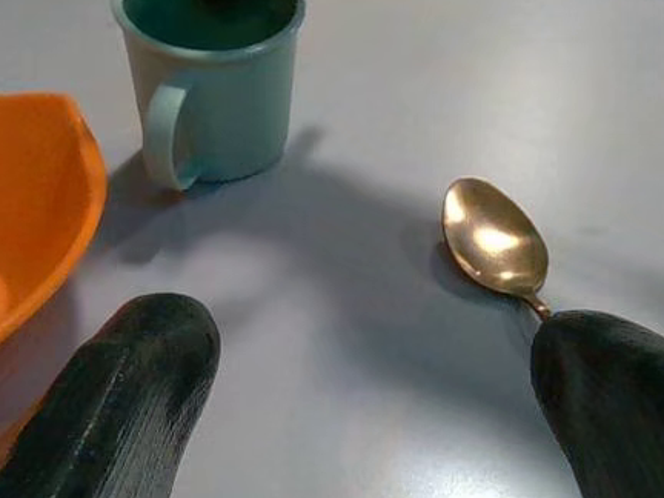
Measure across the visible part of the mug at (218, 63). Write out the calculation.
True span ≈ 7.3 cm
Edge pixels: (133, 81), (294, 48)
Span in pixels = sqrt((294 - 133)^2 + (81 - 48)^2) = 164 px
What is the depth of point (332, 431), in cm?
20.1
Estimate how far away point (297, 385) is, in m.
0.21
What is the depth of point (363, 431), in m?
0.20
